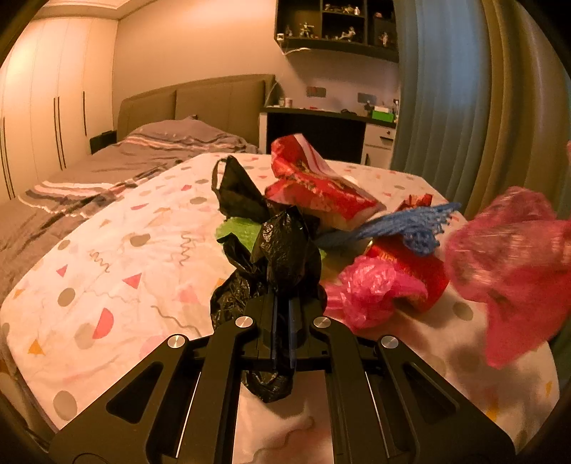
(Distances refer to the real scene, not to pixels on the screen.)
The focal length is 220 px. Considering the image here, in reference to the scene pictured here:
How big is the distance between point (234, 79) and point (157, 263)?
1890 millimetres

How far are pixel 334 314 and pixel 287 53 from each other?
1.89 meters

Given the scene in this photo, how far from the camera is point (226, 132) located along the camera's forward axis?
1.55 meters

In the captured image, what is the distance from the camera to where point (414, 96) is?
0.88 m

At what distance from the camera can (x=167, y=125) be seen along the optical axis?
1.47 meters

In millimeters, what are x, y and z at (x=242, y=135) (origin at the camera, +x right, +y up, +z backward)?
(-322, 722, -1587)

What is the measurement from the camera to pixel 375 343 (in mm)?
67

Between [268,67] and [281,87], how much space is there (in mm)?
231

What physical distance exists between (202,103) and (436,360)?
2050 mm

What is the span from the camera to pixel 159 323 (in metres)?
0.15

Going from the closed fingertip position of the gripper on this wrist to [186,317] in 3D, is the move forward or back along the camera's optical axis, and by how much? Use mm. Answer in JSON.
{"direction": "forward", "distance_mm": 33}

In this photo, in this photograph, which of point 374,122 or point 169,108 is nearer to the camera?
point 374,122

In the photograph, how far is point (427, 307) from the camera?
154 mm

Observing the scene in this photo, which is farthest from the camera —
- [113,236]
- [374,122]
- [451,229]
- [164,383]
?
[374,122]

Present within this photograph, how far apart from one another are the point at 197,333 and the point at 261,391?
0.306 ft

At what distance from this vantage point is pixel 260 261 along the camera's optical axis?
0.367 feet

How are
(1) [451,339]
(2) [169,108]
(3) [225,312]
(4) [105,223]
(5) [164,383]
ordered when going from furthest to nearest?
1. (2) [169,108]
2. (4) [105,223]
3. (1) [451,339]
4. (3) [225,312]
5. (5) [164,383]

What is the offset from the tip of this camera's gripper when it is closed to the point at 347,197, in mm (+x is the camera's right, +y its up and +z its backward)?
(57, 61, -56)

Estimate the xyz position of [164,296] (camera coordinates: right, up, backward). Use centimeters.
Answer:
(-11.5, -6.6, -18.0)

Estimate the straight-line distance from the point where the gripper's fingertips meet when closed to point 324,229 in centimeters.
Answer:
12.1

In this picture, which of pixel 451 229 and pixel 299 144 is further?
pixel 451 229

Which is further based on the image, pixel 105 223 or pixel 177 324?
pixel 105 223

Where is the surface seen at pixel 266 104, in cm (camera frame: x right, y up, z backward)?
(-13.3, 97.1, -152.6)

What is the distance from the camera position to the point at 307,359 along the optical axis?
0.06m

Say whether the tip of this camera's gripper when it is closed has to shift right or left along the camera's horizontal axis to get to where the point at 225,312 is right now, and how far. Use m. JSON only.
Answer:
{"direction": "left", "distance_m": 0.032}

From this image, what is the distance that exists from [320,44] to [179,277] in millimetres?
1878

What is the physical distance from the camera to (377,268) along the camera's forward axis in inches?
5.85
